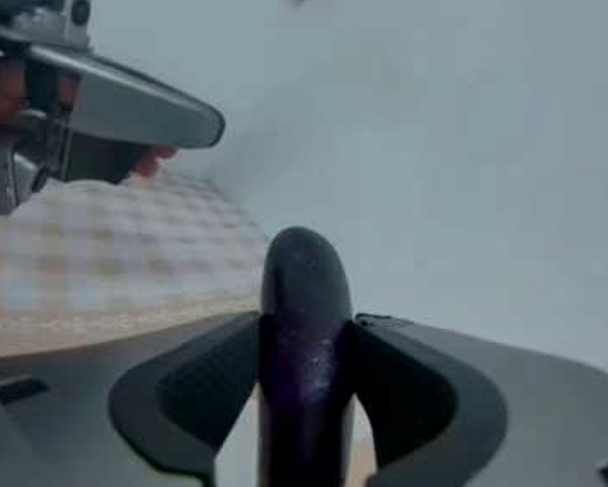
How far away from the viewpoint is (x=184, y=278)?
1.218 feet

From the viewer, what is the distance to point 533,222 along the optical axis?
35.0 centimetres

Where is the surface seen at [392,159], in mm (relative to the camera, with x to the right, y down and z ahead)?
(187, -172, 499)

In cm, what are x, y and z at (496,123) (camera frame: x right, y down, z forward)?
(36.4, -20.8, 37.7)

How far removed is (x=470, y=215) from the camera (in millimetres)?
413

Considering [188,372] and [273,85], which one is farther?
[273,85]

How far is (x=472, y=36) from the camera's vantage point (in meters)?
0.381

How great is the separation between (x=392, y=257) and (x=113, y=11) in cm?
92.5

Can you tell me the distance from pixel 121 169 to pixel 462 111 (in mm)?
552

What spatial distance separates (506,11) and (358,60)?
38.3 cm

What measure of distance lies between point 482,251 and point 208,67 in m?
0.876

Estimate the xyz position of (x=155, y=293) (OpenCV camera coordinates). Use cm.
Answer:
(-18.9, 7.0, 31.1)

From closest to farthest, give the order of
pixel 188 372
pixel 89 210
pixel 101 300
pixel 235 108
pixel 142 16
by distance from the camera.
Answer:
pixel 188 372
pixel 101 300
pixel 89 210
pixel 142 16
pixel 235 108

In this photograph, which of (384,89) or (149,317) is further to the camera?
(384,89)

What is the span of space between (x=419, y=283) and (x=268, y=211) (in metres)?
0.418

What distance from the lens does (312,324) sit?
0.111 m

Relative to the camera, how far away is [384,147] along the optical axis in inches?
20.09

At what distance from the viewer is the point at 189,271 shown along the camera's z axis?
0.393m

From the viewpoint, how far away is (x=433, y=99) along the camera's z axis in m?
0.445

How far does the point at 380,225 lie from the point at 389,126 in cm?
21.8

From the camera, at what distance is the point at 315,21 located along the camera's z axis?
2.064 feet

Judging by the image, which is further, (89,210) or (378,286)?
(378,286)

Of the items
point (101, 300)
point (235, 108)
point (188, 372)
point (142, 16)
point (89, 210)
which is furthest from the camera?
point (235, 108)
